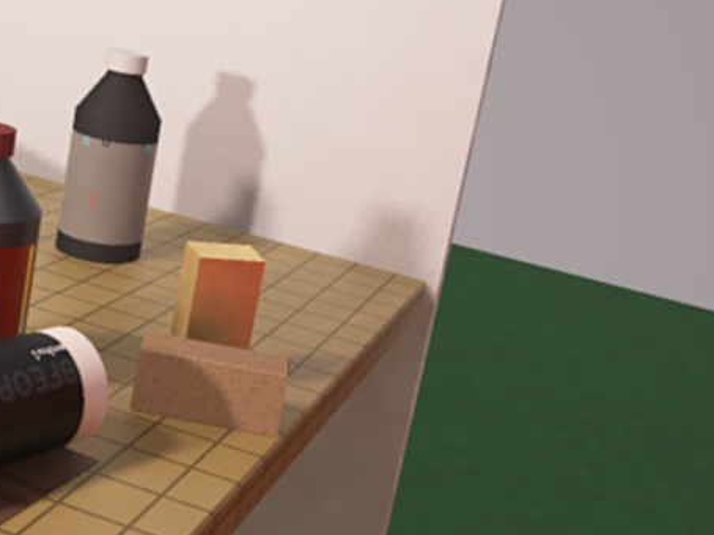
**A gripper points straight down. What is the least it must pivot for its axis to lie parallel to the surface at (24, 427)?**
3°

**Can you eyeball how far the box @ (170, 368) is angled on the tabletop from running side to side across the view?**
2°

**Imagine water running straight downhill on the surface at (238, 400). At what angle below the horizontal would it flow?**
90°

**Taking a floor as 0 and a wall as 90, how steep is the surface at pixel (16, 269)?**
90°

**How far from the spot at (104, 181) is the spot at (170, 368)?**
0.26 m

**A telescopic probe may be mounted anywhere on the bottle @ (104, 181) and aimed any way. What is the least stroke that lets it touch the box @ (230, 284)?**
0.19 m

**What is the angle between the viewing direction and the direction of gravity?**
75°

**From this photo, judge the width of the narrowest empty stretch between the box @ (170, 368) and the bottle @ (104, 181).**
0.22 m

